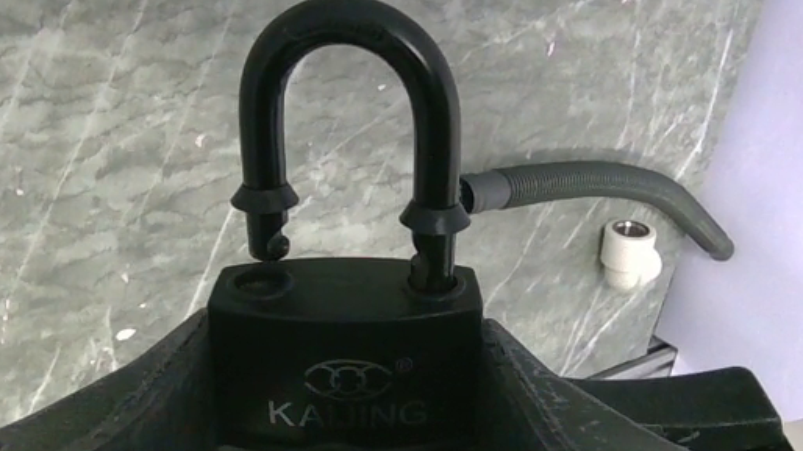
Prompt: If you counted objects on each side of the photo's vertical midline, which side's count, right or left, would include the grey hose seen at (x=597, y=184)?
Response: right

Prompt: If the grey hose seen at (x=597, y=184) and the black padlock seen at (x=347, y=348) swapped places, would the grey hose seen at (x=597, y=184) look smaller to the camera afterward?
Response: no

Prompt: For which would a laser rangefinder at the camera measure a shorter light flight time: the black padlock seen at (x=347, y=348) or the grey hose seen at (x=597, y=184)?
Response: the black padlock

Prompt: If the image were flipped top to bottom before planning, on which side, left or right, would the grey hose seen at (x=597, y=184) appear?
Response: right

